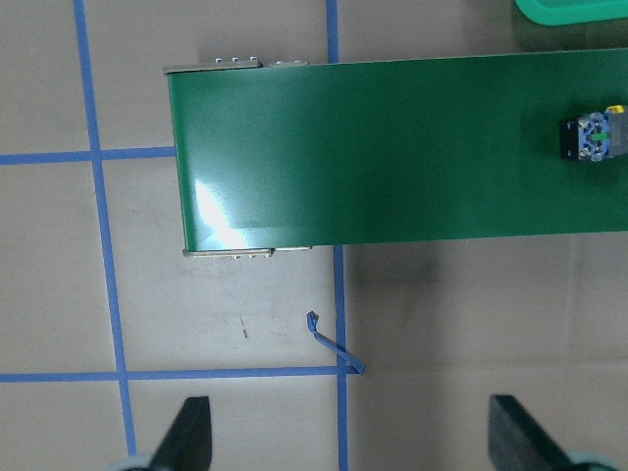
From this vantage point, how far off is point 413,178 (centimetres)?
38.1 centimetres

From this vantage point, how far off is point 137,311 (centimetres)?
48.3 centimetres

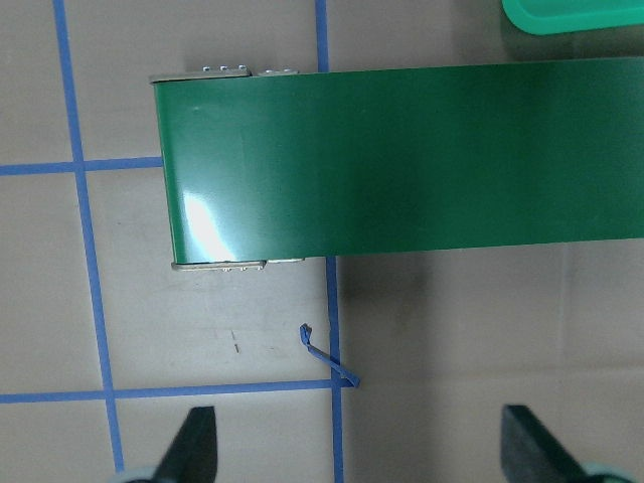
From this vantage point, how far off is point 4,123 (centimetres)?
44.2 centimetres

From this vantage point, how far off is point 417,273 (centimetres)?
47.4 centimetres

